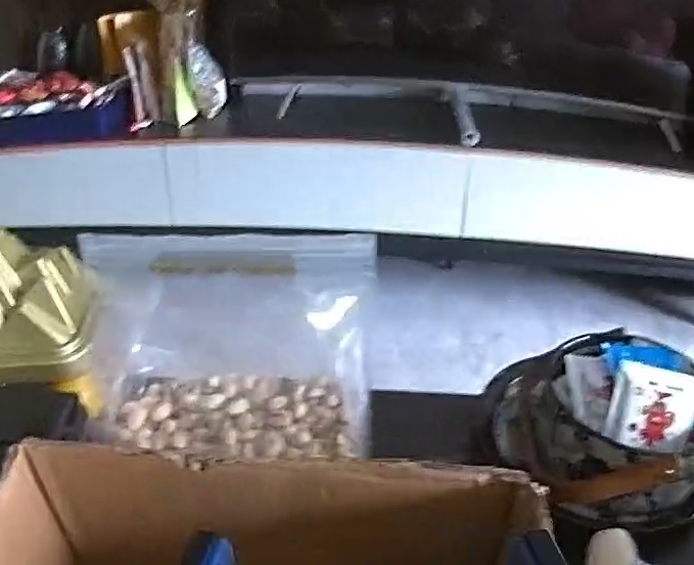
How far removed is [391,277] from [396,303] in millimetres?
114

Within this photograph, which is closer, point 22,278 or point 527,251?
point 22,278

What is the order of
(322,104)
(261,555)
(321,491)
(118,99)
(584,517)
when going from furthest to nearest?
1. (322,104)
2. (118,99)
3. (584,517)
4. (261,555)
5. (321,491)

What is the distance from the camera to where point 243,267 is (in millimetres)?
404

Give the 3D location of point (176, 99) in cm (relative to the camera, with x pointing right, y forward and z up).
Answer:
(-38.9, 137.1, 42.5)

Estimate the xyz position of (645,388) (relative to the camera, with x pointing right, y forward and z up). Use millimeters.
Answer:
(205, 394, -68)

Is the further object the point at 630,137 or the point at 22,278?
the point at 630,137

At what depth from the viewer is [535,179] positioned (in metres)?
1.278

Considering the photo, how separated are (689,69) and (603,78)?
24.5cm

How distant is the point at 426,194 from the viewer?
1.317 m

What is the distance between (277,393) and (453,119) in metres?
1.084

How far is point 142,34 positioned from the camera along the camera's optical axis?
1.416m

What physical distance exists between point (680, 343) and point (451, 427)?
1.083 m

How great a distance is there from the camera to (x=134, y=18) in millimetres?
1412

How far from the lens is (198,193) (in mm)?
1342

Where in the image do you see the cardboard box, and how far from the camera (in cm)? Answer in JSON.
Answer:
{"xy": [54, 549], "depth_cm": 27.6}

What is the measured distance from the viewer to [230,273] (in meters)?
0.407

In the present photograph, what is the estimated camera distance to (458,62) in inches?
57.89
